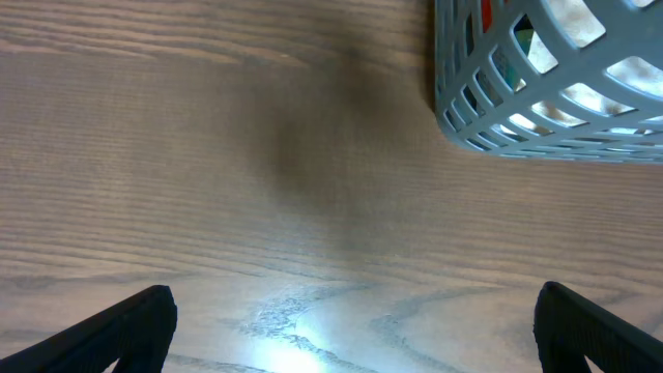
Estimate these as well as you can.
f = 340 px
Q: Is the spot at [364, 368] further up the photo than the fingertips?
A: No.
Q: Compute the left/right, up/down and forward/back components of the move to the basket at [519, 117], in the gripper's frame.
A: Right: 99 mm; up: 27 mm; forward: 105 mm.
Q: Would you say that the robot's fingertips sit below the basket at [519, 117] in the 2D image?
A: Yes.
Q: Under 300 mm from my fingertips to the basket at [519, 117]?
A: Yes.
